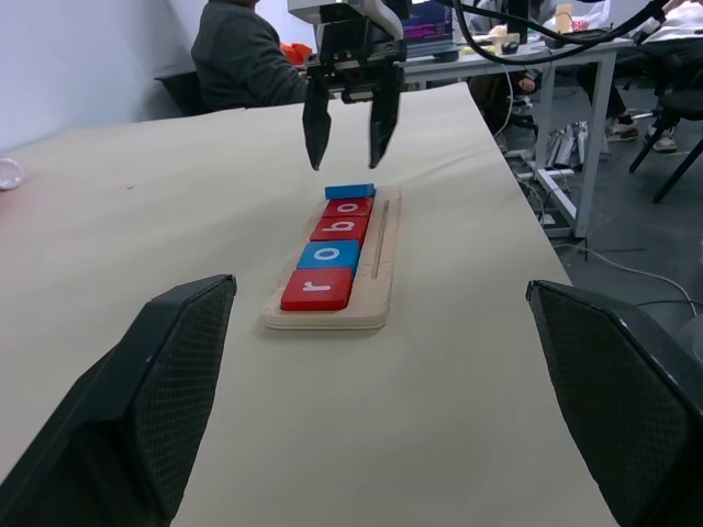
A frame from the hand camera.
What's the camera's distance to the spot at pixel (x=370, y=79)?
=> 309 millimeters.
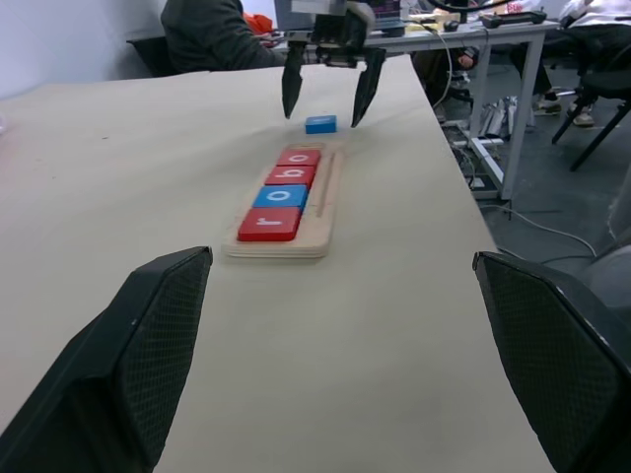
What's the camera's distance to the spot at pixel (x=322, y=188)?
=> 249 millimeters.
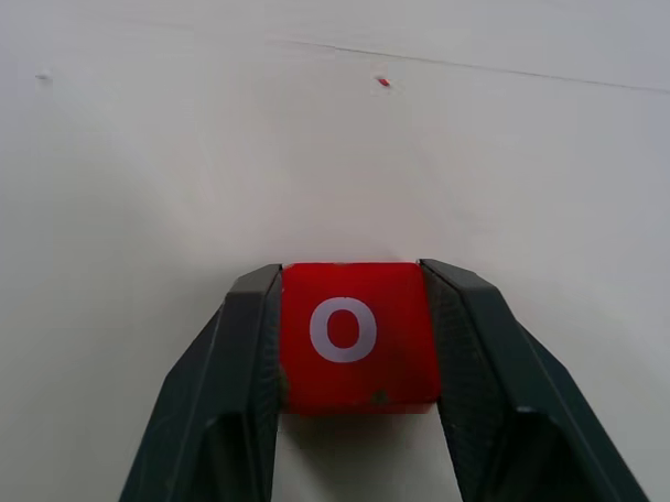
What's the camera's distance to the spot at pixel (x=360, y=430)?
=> 96 millimeters.
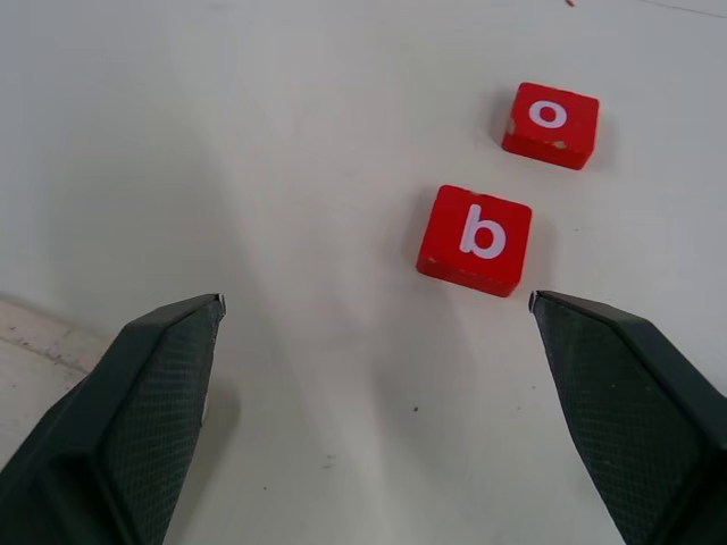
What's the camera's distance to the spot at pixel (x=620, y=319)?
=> 77 millimeters.
